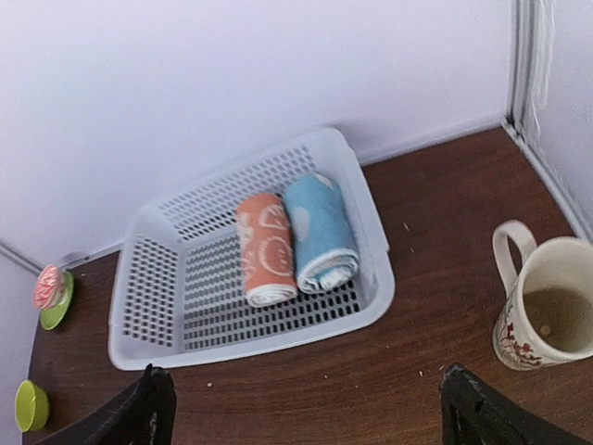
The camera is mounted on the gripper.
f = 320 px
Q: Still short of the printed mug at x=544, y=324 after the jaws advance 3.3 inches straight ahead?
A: yep
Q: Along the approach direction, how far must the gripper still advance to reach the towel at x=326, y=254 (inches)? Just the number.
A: 9.1
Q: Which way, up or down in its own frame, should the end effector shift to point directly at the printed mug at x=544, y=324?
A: down
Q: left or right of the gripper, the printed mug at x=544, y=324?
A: right
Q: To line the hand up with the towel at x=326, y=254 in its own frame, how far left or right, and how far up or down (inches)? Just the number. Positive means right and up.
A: [1.0, -3.2]
